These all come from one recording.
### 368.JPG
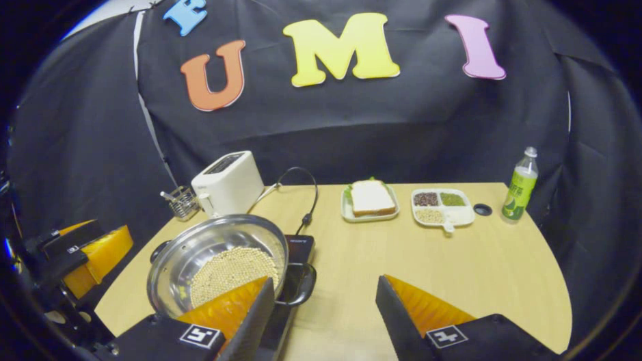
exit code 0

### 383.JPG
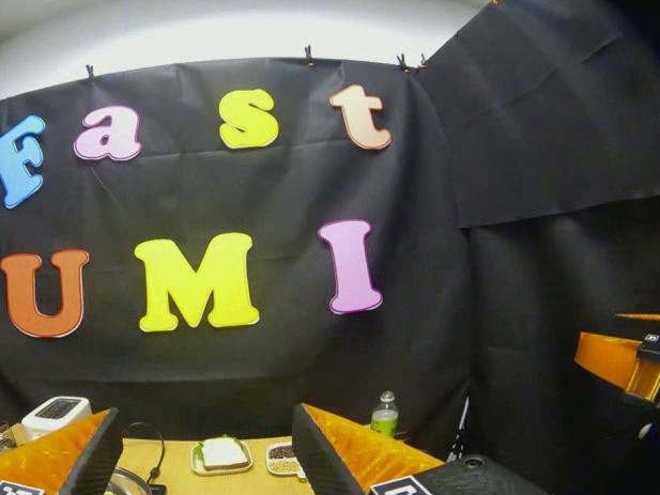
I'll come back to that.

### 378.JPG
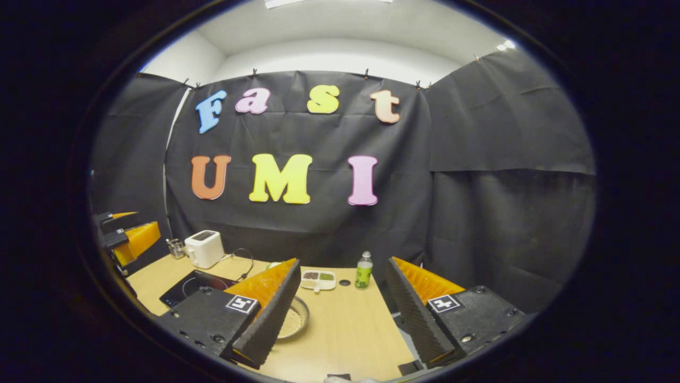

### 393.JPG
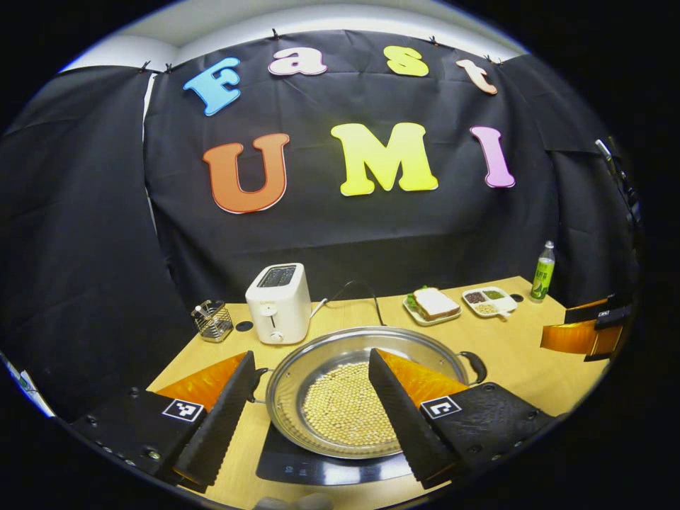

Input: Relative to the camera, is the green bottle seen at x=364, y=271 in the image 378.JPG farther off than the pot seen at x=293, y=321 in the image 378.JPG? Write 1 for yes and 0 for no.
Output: 1
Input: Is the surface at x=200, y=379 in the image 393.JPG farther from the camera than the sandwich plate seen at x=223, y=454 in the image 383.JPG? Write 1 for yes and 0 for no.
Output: 0
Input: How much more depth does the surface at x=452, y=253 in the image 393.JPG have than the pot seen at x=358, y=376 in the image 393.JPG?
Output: approx. 44.9cm
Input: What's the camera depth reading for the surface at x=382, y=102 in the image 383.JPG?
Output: approx. 112.2cm
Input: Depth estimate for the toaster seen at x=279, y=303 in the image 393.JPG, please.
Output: approx. 46.4cm
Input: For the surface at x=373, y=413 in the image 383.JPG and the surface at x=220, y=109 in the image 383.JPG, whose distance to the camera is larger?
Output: the surface at x=220, y=109 in the image 383.JPG
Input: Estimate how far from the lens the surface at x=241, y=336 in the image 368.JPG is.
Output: approx. 6.8cm
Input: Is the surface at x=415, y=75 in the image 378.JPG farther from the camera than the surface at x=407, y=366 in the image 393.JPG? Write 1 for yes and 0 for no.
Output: 1
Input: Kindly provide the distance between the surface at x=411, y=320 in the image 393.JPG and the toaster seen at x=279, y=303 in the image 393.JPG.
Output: approx. 35.9cm
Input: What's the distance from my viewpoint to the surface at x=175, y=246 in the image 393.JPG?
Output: approx. 69.0cm
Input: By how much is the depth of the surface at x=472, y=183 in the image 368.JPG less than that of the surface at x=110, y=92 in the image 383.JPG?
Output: 30.0cm
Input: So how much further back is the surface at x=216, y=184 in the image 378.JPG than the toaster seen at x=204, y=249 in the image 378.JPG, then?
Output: approx. 24.4cm
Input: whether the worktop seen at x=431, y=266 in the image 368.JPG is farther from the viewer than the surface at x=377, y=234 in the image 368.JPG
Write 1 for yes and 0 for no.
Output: 0
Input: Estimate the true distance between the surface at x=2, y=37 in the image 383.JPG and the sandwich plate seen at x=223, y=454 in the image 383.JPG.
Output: approx. 247.5cm
